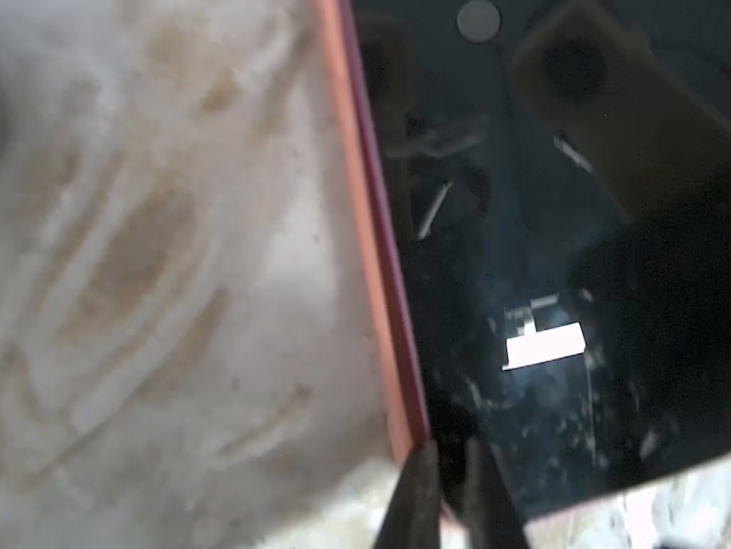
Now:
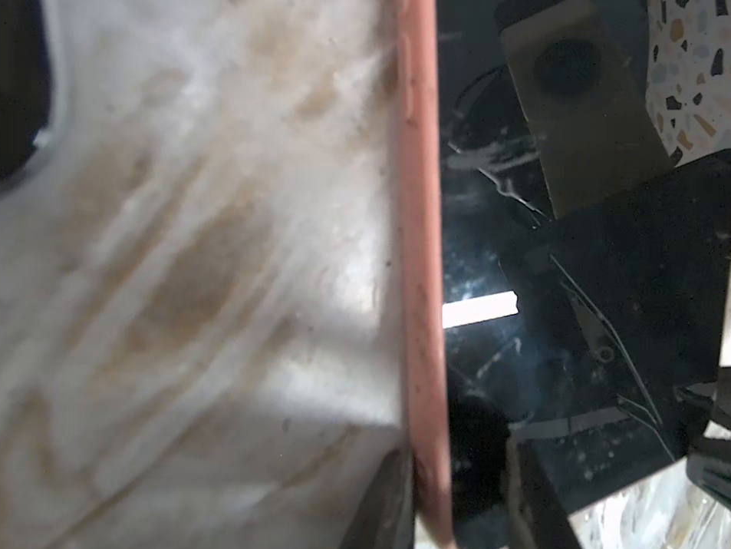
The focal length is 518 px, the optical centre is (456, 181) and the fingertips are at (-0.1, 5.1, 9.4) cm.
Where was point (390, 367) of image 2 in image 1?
[333, 334]
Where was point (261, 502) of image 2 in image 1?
[222, 450]
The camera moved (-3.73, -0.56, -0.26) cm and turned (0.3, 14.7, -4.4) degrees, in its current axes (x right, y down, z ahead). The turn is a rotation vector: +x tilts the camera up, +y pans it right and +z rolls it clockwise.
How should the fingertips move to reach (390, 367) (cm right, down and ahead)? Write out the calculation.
Same point in image 1: (333, 334)
Lens distortion: small
Without the rotation = (333, 334) rotated by (-0.3, -14.7, 4.4) degrees = (166, 337)
Parallax in x = 166 - 390 = -224 px
Pixels from centre = 166 - 456 = -290 px
Depth = (focal length * move right - pixels from centre * move ahead) / parallax = (518 * (-3.73) - (-290) * (-0.26)) / (-224) = (-1932.14 - 75.4) / (-224) = -2007.54 / (-224) = 9.0 cm
Right of the camera ~ -1.2 cm
Down from the camera ~ 3.0 cm
Offset = (right, down, depth) - fingertips = (-1.2, 3.0, 9.0) - (-0.1, 5.1, 9.4) = (-1.1, -2.1, -0.4) cm
Would the fingertips close on that exact spot? no
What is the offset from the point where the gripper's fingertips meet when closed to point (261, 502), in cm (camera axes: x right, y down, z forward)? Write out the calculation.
Same point in image 1: (222, 450)
Lens distortion: small
Without the rotation = (222, 450) rotated by (-0.3, -14.7, 4.4) degrees = (10, 474)
Parallax in x = 10 - 261 = -251 px
Pixels from centre = 10 - 456 = -446 px
Depth = (focal length * move right - pixels from centre * move ahead) / parallax = (518 * (-3.73) - (-446) * (-0.26)) / (-251) = (-1932.14 - 115.96) / (-251) = -2048.1 / (-251) = 8.2 cm
Right of the camera ~ -3.1 cm
Down from the camera ~ 4.7 cm
Offset = (right, down, depth) - fingertips = (-3.1, 4.7, 8.2) - (-0.1, 5.1, 9.4) = (-3.0, -0.4, -1.2) cm
Would the fingertips close on that exact spot? maybe
